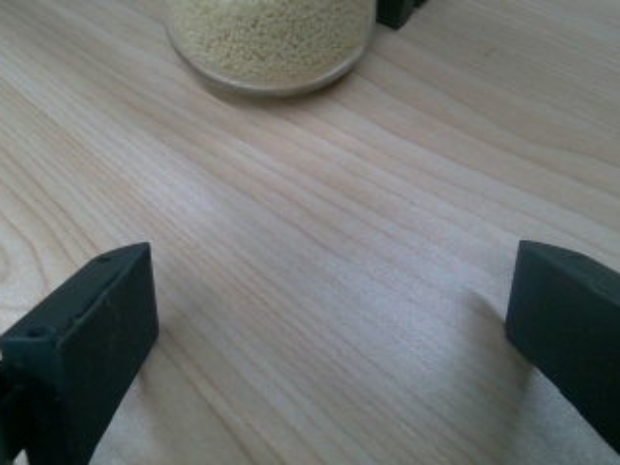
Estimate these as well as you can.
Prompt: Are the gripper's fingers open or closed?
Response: The gripper's fingers are open, with nothing held between them.

Prompt: What is the distance between the camera and point 72,221 in centimetres?
Response: 10.4

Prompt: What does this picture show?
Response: A gripper's two dark fingers are held apart over a light wood-grain surface, with a clear container of small pale yellow grains near the top edge.

Prompt: Pick the nearer of the yellow-grain jar at 272,37 and point 374,57.
Response: yellow-grain jar at 272,37

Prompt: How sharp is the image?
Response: Slightly soft and grainy

Prompt: What's the 3D distance the yellow-grain jar at 272,37 to point 111,111 in centimetres?
Response: 5.5

Prompt: I'm wondering how far point 297,111 is from point 481,70. (Unit: centimetres)
Response: 6.1

